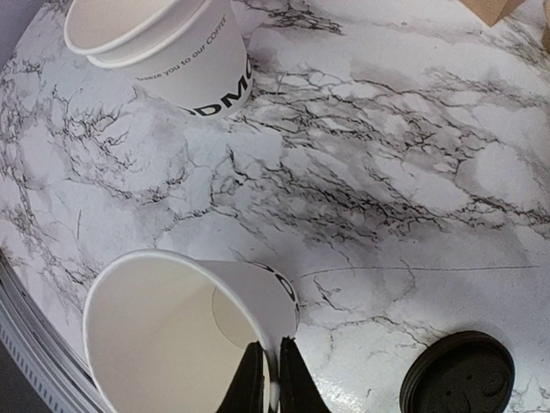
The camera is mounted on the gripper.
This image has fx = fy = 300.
Reading the photo as a north-up map, which of the lidless white cup at column 180, row 47 or the black lid at column 462, row 374 would you reach first when walking in from its northern edge?
Answer: The lidless white cup.
If a box is put right beside the lidless white cup at column 180, row 47 on its right-hand side in the picture, is it horizontally closer to the black lid at column 462, row 374 than the lidless white cup at column 180, row 47 is?
Answer: Yes.
To bring the lidless white cup at column 180, row 47 within the gripper's grasp, should the gripper travel toward the camera image's right side?
Answer: No.
